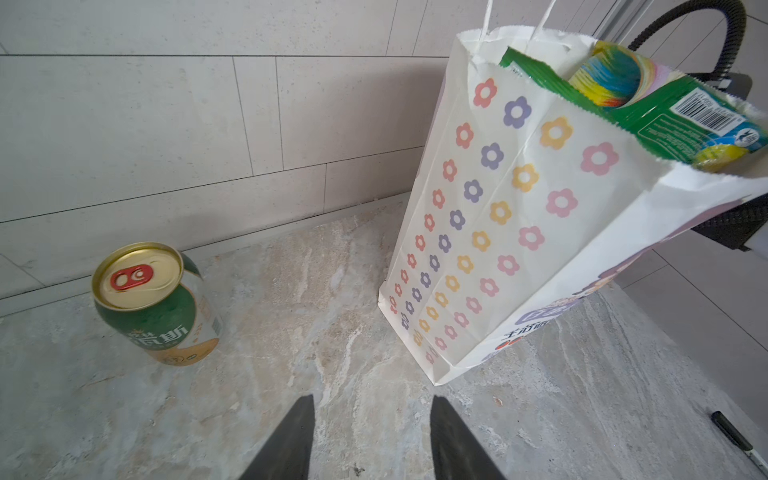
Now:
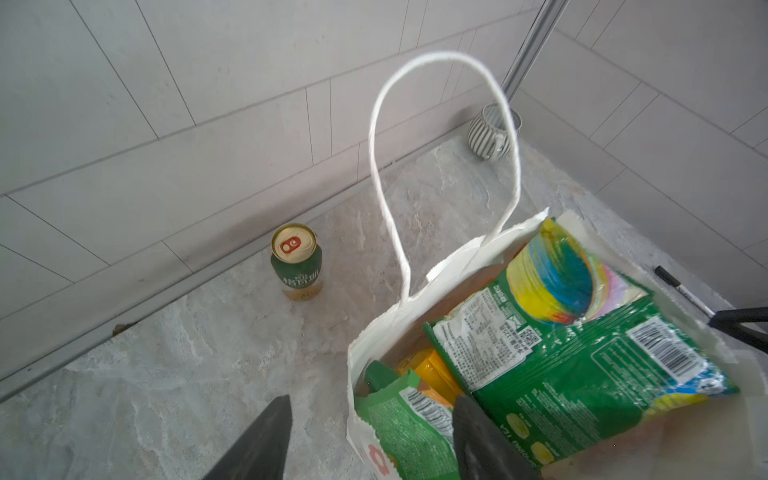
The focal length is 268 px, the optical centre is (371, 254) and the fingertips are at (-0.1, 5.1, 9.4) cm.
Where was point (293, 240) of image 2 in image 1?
[139, 271]
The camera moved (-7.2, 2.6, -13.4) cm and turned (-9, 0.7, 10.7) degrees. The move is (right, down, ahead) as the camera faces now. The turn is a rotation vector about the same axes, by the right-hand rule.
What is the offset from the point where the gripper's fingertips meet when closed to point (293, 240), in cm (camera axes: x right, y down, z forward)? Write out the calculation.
In image 1: (139, 271)
Lens distortion: small
Corrected for the turn = (139, 271) rotated by (9, -0.7, -10.7) degrees = (139, 272)
Shift in x = 139 - 293 = -154 px
Pixels from centre = 139 - 371 = -232 px
Depth = (focal length * move right - pixels from centre * move ahead) / shift = (268 * (-7.2) - (-232) * (-13.4)) / (-154) = (-1929.6 - 3108.8) / (-154) = -5038.4 / (-154) = 32.7 cm
Right of the camera = (x - centre x) * depth / focal length = (293 - 371) * 32.7 / 268 = -9.5 cm
Down from the camera = (y - centre y) * depth / focal length = (240 - 254) * 32.7 / 268 = -1.7 cm
From the fingertips = (right, down, depth) - fingertips = (-9.5, -1.7, 32.7) - (-0.1, 5.1, 9.4) = (-9.4, -6.8, 23.3) cm
If I closed now, would that point be between the fingertips? no
